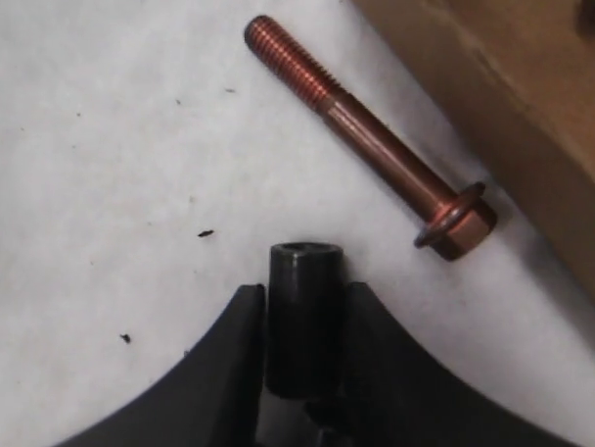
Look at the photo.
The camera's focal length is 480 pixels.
Is the camera more than 23 cm away from point (491,10)? Yes or no? no
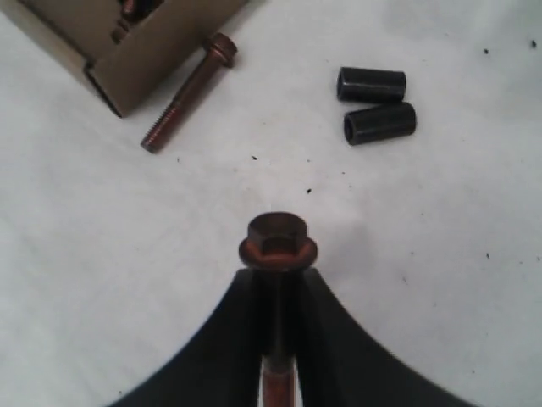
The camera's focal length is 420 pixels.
Is the camera more than 4.5 cm away from the bolt at (279,242)? Yes or no? yes
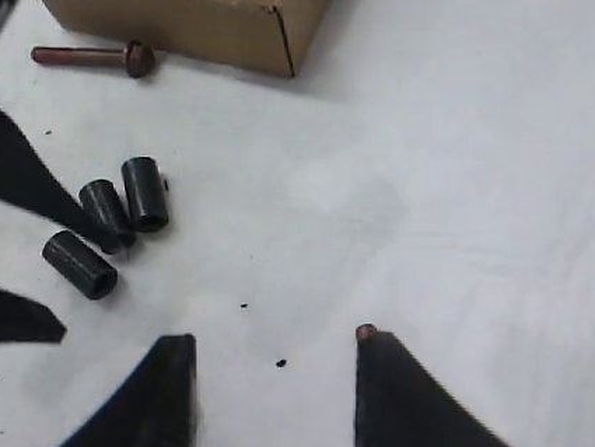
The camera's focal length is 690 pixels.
Is the camera more than 14 cm away from the cardboard box at (276,31)? Yes or no? yes
